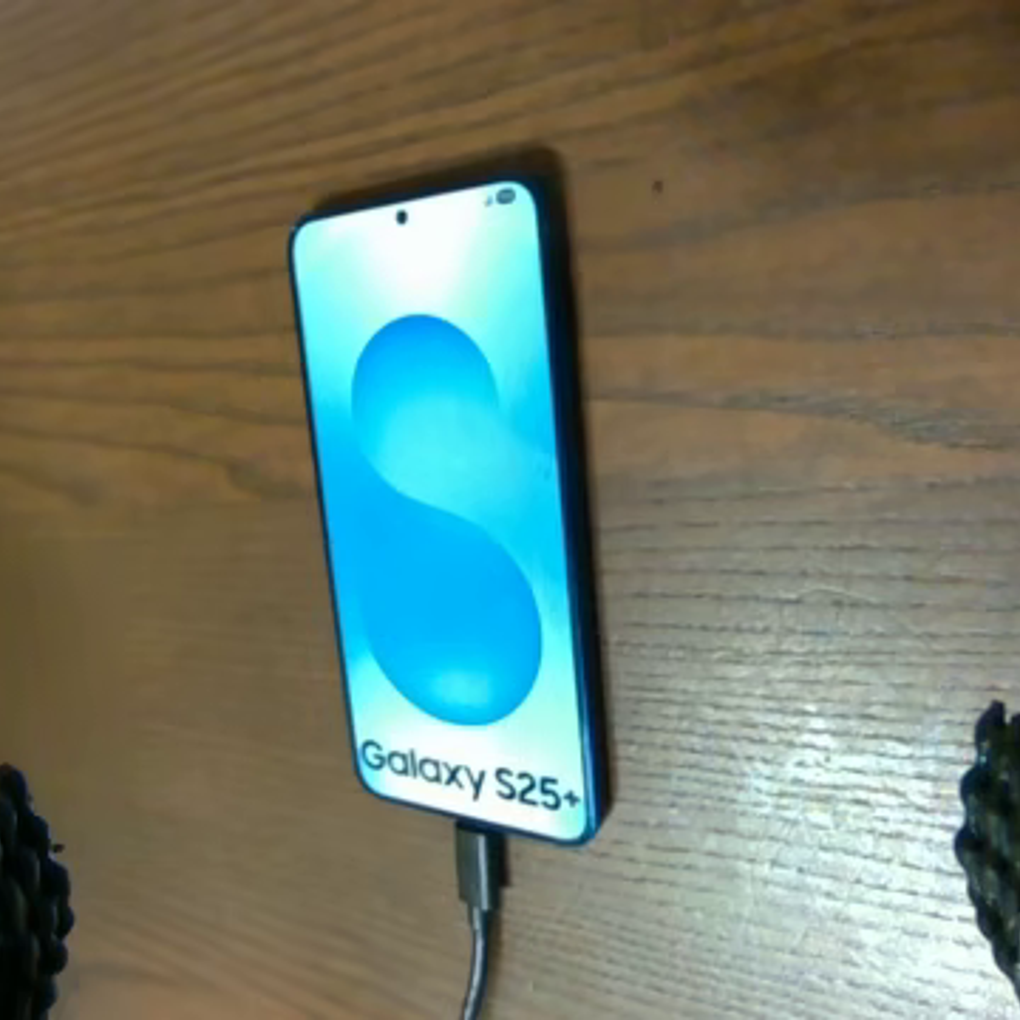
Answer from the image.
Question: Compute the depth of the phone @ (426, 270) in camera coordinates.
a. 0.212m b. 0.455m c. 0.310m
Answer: a.

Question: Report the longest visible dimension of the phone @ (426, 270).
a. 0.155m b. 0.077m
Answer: a.

